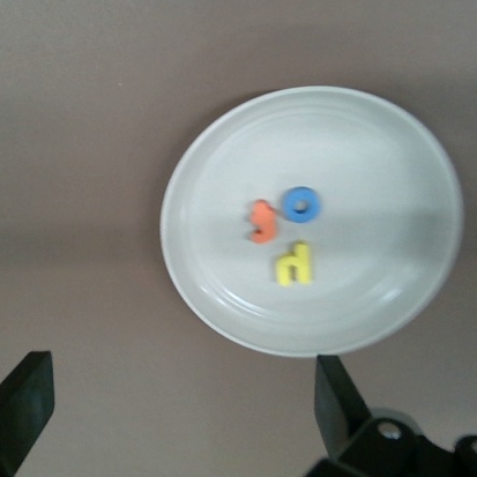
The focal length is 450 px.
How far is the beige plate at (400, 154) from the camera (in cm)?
29.7
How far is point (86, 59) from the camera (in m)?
0.289
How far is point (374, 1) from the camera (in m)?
0.269
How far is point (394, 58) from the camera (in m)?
0.280
